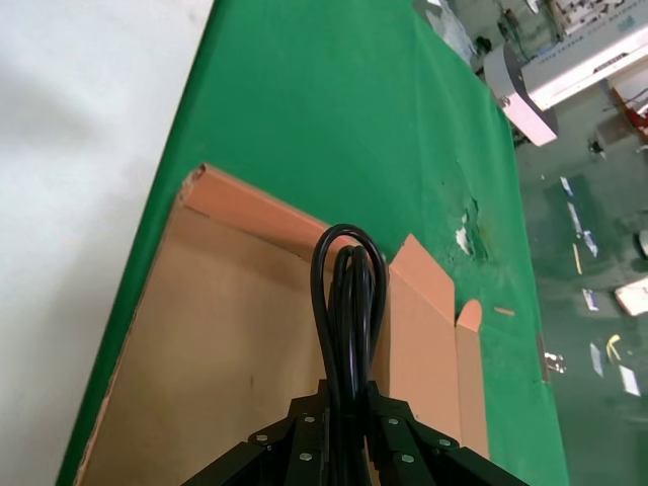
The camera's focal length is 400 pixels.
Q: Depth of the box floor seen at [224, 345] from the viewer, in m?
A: 0.28 metres
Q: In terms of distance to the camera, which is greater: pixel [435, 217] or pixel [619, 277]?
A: Pixel [619, 277]
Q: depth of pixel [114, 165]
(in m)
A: 0.27 metres
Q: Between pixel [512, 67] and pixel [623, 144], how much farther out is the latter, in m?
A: 2.91 metres
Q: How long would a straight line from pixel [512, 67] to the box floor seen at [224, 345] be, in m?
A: 3.06 metres
